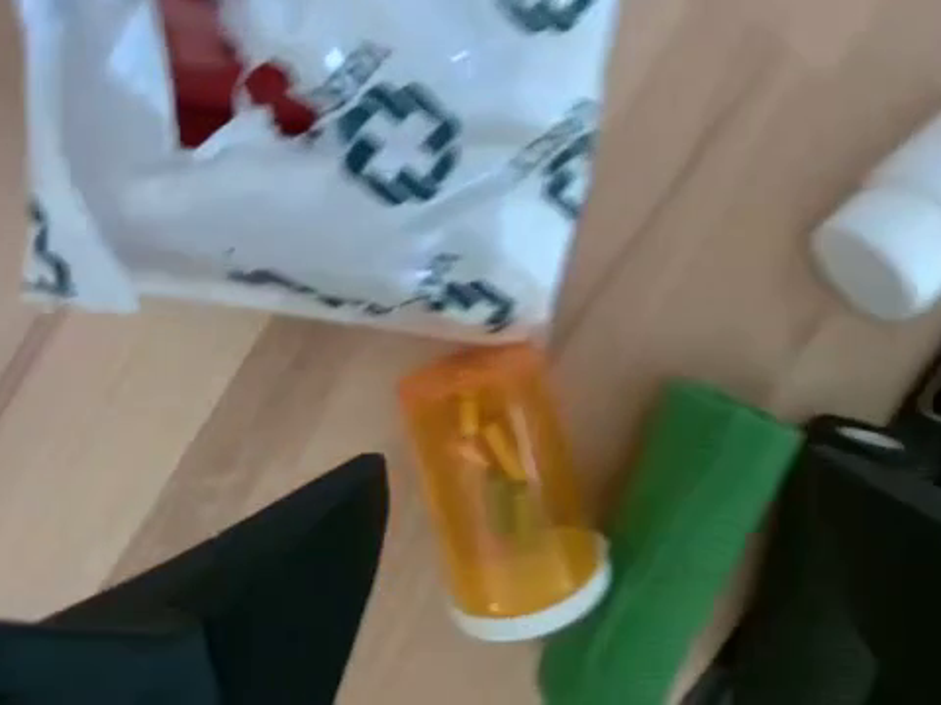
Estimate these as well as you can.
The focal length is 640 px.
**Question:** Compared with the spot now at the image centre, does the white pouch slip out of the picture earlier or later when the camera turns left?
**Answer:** later

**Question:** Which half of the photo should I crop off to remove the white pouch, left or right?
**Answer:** left

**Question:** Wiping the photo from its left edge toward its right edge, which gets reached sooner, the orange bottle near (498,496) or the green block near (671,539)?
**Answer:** the orange bottle

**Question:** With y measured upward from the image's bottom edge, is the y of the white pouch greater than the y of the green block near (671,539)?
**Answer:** yes

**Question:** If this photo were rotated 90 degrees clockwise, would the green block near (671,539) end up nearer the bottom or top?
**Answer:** bottom

